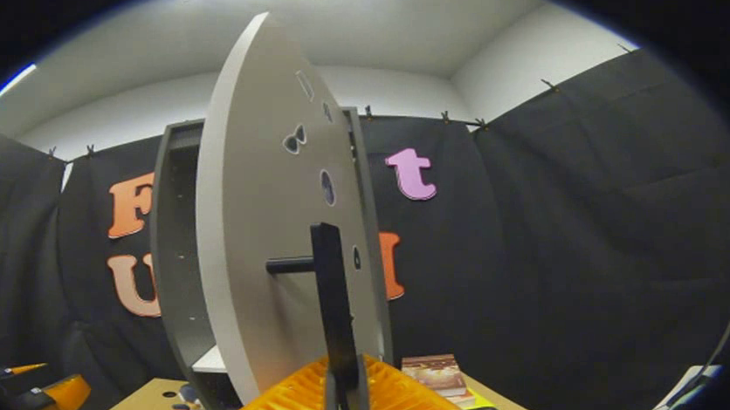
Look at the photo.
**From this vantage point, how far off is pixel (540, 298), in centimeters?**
approximately 88 centimeters

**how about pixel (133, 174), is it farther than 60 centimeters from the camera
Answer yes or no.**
yes

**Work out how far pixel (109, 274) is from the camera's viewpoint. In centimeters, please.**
approximately 71 centimeters

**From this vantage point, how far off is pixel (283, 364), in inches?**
approximately 4 inches

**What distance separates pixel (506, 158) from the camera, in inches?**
approximately 44 inches

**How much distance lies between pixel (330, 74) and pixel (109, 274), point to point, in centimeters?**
approximately 200 centimeters

